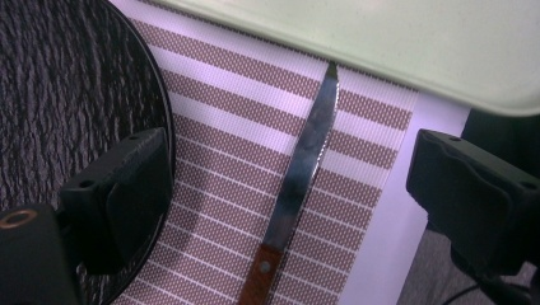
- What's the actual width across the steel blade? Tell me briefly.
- 1.5cm or so.
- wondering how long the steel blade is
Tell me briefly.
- I'd say 9.5cm.
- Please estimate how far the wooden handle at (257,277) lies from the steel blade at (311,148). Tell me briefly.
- It's about 7.5cm.
